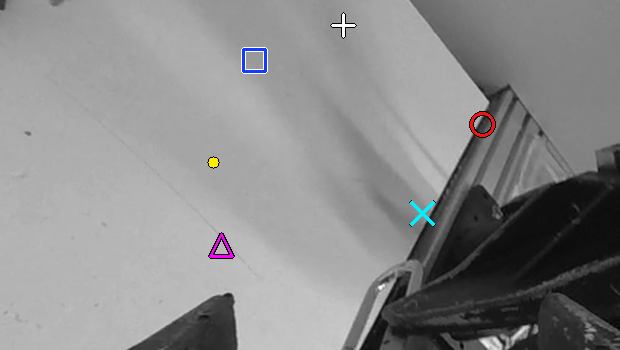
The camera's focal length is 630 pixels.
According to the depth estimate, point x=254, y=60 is 53.9 centimetres from the camera.
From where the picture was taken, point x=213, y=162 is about 46.6 centimetres away.
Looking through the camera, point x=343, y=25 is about 64.3 centimetres away.
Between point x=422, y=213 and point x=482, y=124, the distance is 20.8 centimetres.
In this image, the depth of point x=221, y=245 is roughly 43.8 centimetres.
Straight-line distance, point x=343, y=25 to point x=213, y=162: 24.8 centimetres.
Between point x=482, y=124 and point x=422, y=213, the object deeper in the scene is point x=482, y=124.
